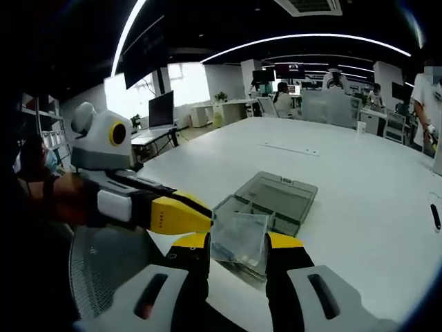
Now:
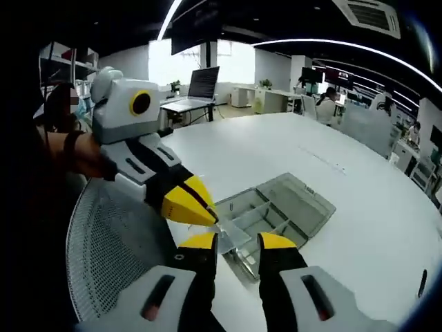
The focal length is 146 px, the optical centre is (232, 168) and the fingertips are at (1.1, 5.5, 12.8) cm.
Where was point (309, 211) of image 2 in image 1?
[292, 199]
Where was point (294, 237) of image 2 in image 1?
[286, 227]
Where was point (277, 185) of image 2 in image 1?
[254, 185]
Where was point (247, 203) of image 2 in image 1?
[230, 210]
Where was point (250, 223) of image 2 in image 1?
[239, 227]
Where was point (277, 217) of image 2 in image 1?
[263, 214]
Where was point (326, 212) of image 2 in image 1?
[309, 195]
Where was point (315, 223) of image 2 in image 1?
[302, 208]
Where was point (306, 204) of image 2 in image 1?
[287, 194]
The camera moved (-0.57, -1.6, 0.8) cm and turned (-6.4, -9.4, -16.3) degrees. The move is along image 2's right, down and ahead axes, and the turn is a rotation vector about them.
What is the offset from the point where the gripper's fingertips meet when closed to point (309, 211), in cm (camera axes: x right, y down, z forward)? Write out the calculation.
Same point in image 1: (292, 199)
Lens distortion: too large to triangulate
Depth ≈ 29.7 cm
Right of the camera ≈ 17.8 cm
Down from the camera ≈ 9.9 cm
Offset = (right, down, depth) − fingertips = (17.8, 9.9, 29.7) − (1.1, 5.5, 12.8) = (16.7, 4.4, 16.9) cm
If I closed now, would that point be between the fingertips? no
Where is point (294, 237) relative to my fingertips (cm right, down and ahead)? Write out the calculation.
Same point in image 1: (286, 227)
Lens distortion: too large to triangulate
Depth ≈ 23.5 cm
Right of the camera ≈ 11.6 cm
Down from the camera ≈ 12.9 cm
Offset = (right, down, depth) − fingertips = (11.6, 12.9, 23.5) − (1.1, 5.5, 12.8) = (10.5, 7.4, 10.7) cm
If I closed now, would that point be between the fingertips? no
